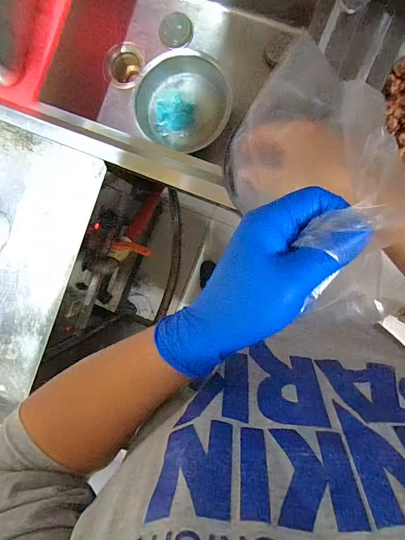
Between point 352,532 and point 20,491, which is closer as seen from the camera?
point 352,532

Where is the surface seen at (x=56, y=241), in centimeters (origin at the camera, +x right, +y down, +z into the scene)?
(-27.6, -5.4, 61.1)

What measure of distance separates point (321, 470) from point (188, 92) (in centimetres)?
82.6

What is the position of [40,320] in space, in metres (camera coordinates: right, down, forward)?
(-0.315, 0.098, 0.629)

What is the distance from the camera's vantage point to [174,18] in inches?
31.85

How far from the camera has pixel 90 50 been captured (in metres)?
0.979

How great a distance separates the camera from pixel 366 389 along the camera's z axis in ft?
0.752

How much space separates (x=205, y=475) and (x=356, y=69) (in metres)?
0.652

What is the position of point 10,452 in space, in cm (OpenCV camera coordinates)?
(-14.5, 13.8, 24.4)

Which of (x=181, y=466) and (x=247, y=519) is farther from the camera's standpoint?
(x=181, y=466)

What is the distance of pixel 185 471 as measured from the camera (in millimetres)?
173

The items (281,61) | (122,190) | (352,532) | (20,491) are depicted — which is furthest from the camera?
(122,190)

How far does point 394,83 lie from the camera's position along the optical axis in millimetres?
639

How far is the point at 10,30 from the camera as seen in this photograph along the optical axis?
0.592 metres

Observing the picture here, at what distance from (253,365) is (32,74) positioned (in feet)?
2.222

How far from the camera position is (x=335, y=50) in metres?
0.557

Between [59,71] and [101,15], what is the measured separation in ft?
0.658

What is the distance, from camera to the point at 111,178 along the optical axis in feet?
2.801

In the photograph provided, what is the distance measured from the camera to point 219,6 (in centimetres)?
78.9

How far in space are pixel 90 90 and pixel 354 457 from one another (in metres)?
1.193

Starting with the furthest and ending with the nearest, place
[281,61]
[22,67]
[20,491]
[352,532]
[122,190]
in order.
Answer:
[122,190] > [281,61] > [22,67] > [20,491] > [352,532]

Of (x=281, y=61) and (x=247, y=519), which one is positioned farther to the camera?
(x=281, y=61)

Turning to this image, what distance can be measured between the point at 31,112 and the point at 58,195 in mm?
189
